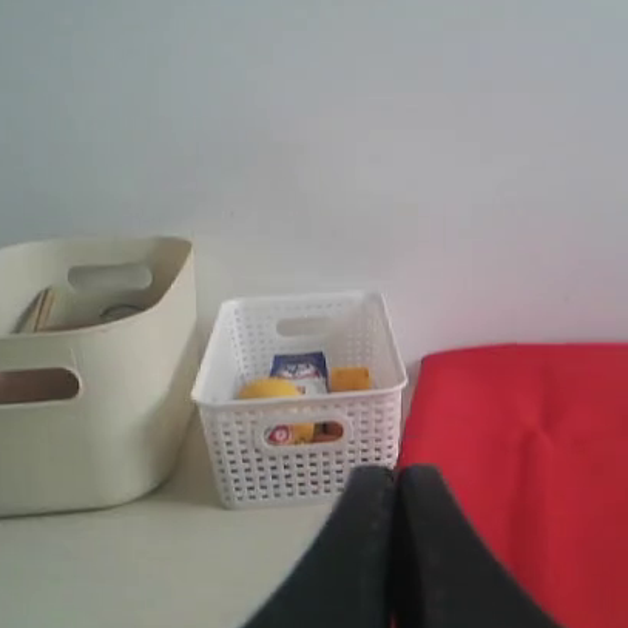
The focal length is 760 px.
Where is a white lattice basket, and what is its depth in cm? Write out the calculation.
Pixel: (247, 463)
Edge pixels: (198, 406), (401, 392)
Size in the image = sqrt((401 - 198)^2 + (406 - 392)^2) = 203 px
Actual size: about 13.3 cm
Distance = focal length * actual size / size in the image = 760 * 13.3 / 203 = 49.8 cm
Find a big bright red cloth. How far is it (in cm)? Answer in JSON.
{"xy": [627, 492], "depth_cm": 52.7}
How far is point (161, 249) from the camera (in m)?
0.698
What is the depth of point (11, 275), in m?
0.662
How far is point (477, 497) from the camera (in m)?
0.524
